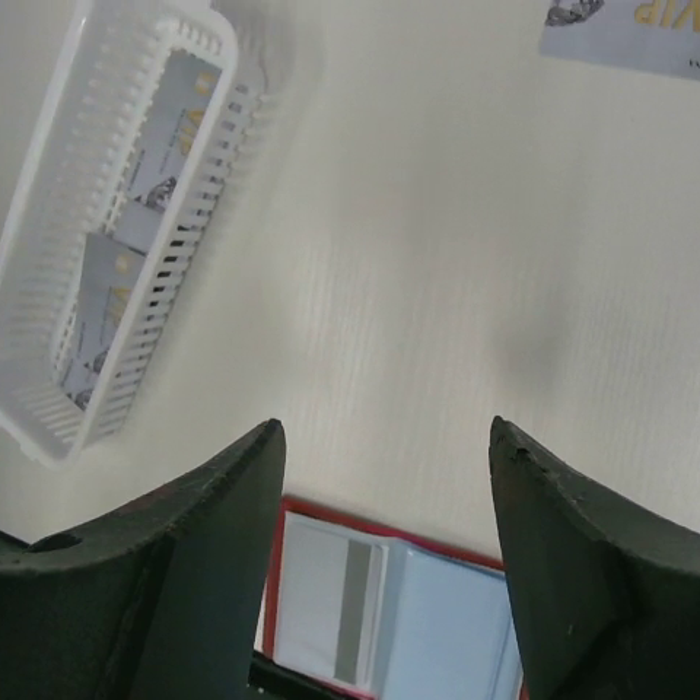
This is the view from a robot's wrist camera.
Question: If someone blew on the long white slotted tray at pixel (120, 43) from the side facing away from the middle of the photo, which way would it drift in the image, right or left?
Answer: right

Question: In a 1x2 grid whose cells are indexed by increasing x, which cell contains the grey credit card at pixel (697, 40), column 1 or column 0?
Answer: column 1

